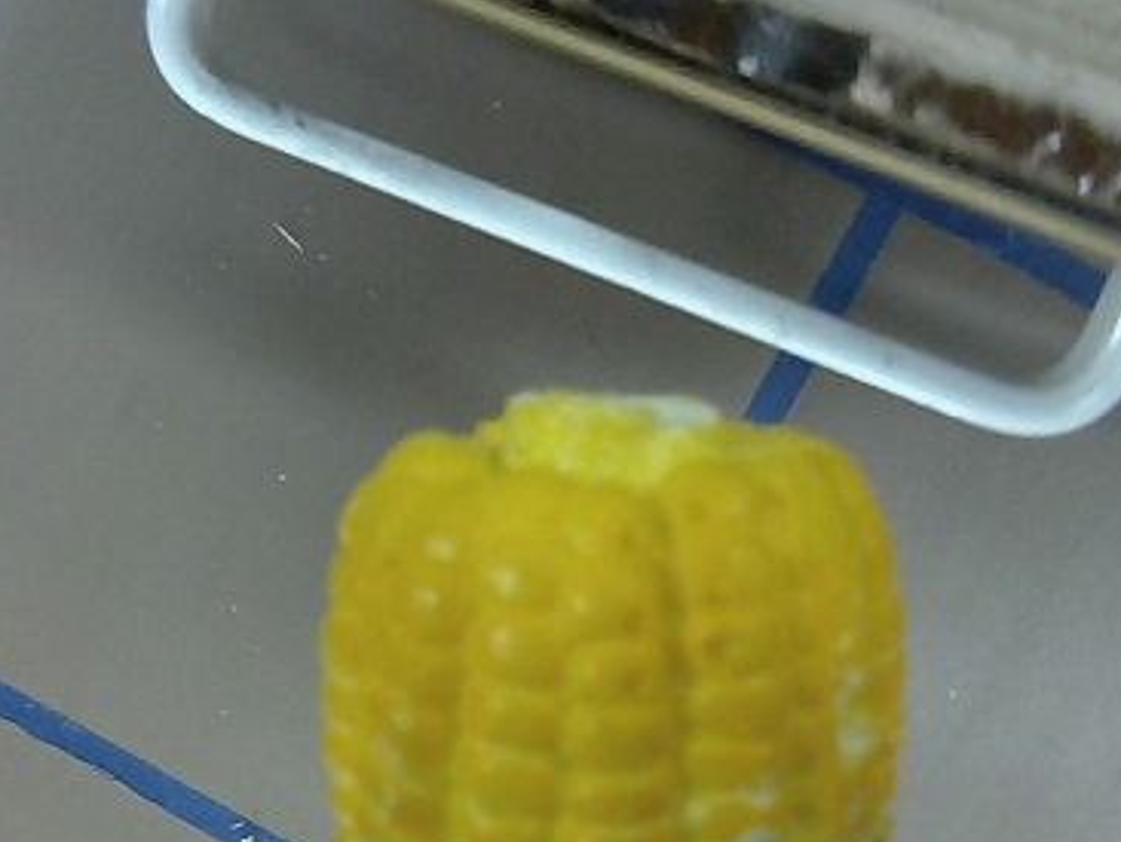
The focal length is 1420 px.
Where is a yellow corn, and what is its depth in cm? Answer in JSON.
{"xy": [617, 641], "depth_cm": 10.2}
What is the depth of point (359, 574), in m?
0.112
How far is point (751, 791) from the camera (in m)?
0.106
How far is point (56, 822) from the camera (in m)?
0.412
